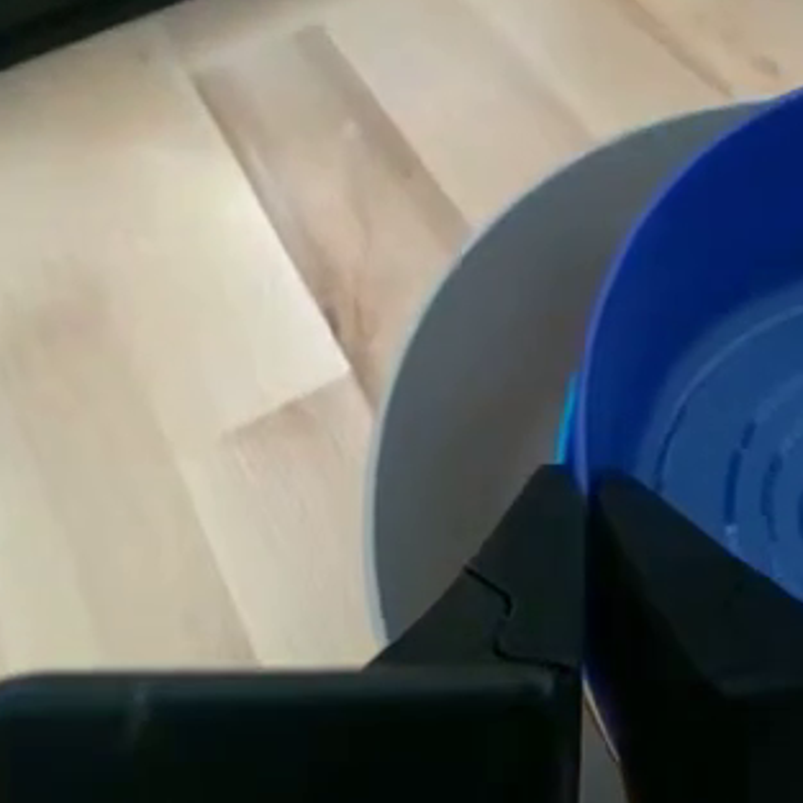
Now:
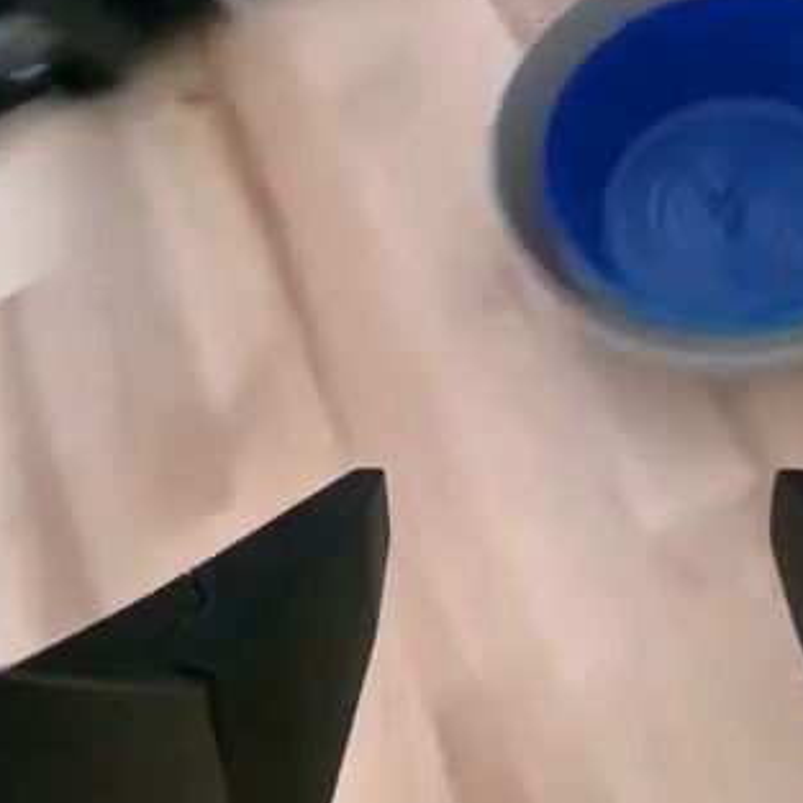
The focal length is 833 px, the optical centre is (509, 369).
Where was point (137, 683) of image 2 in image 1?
on the gripper
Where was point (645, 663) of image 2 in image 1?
out of view
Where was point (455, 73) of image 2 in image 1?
[188, 313]
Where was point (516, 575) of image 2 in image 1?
out of view
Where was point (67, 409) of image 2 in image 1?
out of view
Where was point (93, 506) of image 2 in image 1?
out of view
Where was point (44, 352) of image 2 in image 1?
out of view
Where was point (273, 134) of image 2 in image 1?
out of view
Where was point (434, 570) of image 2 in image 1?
out of view
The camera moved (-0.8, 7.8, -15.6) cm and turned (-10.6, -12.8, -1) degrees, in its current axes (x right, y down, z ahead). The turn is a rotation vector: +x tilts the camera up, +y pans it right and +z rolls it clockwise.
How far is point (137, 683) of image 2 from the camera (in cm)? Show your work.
Match in image 1: it moves with the camera, so can't triangulate
Depth by eye ≈ 5.6 cm
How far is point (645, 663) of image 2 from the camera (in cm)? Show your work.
Match in image 1: out of view, so can't triangulate
Depth by eye ≈ 26.9 cm
